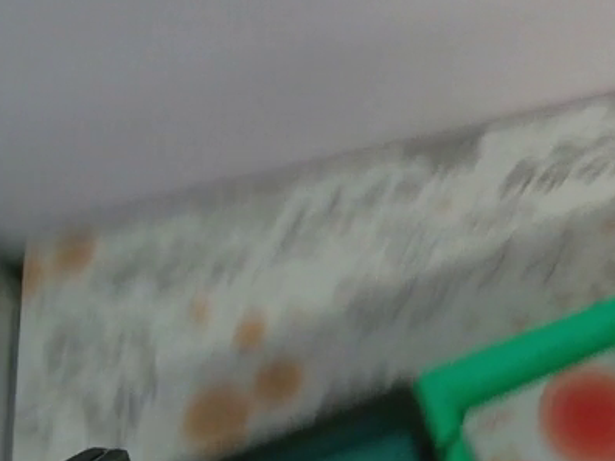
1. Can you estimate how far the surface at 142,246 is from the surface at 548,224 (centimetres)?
26.9 cm
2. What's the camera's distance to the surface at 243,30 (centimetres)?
36.7 cm
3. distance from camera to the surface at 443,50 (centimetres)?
39.3 cm
